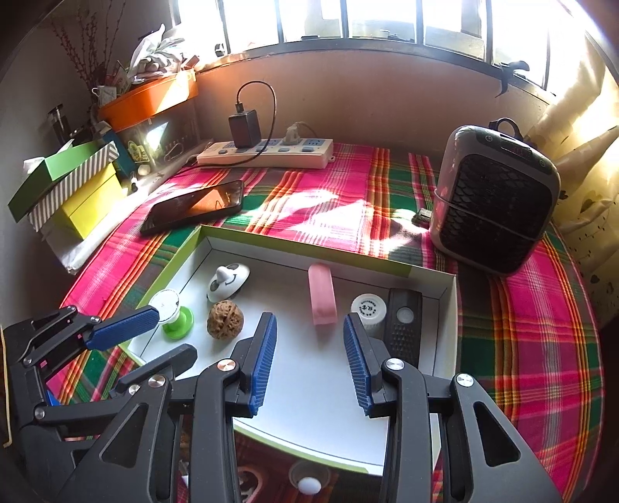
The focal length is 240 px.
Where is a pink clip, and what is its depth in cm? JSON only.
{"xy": [321, 281], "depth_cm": 18.1}
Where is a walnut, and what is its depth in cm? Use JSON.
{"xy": [224, 324], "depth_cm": 16.5}
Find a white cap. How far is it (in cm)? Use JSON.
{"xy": [370, 308], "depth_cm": 16.9}
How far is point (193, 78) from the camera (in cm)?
39.3
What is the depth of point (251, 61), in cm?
38.0
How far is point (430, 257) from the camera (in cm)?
22.1
